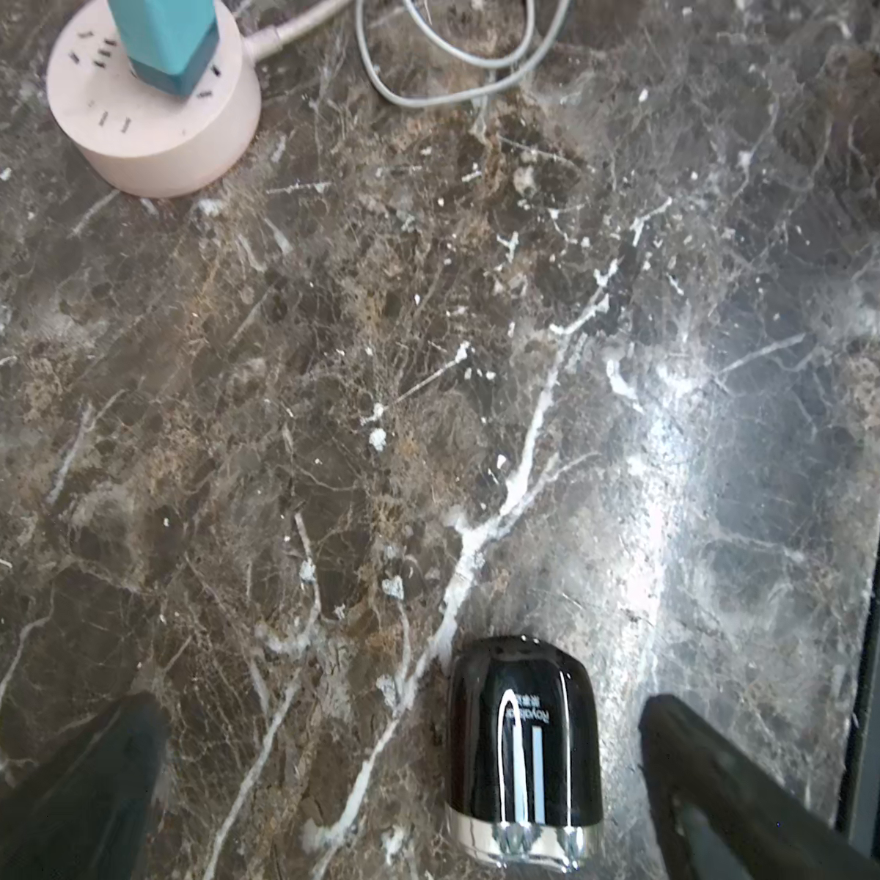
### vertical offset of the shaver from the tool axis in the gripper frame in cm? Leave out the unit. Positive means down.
8.3

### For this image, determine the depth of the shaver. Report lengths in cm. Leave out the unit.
17.3

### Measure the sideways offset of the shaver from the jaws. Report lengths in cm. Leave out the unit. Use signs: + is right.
4.5

